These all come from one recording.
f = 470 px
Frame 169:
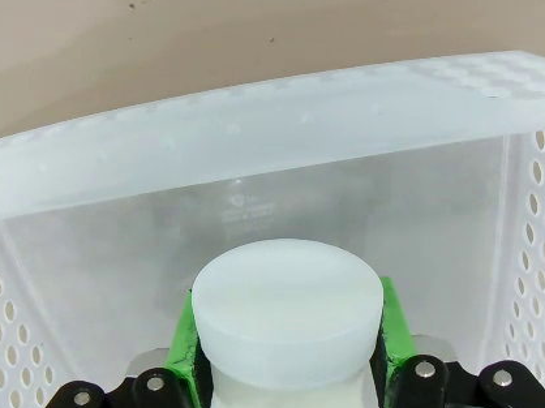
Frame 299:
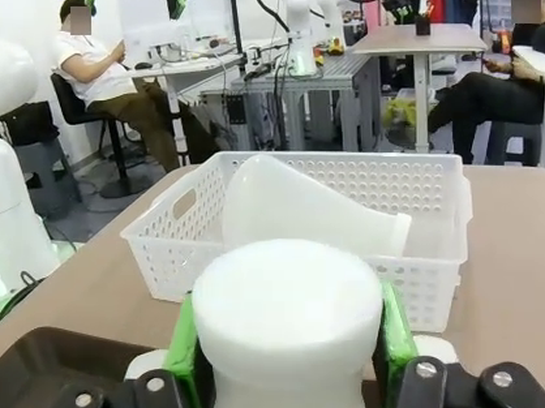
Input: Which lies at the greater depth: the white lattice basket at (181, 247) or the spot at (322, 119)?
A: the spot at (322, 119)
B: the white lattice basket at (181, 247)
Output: A
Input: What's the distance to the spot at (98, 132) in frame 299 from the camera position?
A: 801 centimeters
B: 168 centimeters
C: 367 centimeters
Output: C
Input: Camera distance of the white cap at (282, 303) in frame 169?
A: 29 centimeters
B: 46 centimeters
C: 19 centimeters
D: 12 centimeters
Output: D
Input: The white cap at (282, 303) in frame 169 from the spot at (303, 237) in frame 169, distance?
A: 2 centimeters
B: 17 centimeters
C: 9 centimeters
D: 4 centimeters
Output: D
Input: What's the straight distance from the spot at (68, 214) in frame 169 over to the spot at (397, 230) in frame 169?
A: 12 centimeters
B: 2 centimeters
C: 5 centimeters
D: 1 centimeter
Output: A
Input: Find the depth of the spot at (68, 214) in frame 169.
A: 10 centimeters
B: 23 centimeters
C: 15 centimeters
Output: C
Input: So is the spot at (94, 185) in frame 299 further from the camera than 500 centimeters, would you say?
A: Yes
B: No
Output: B
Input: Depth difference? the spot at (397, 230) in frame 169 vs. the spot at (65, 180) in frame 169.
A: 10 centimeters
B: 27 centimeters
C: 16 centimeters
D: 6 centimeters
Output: A
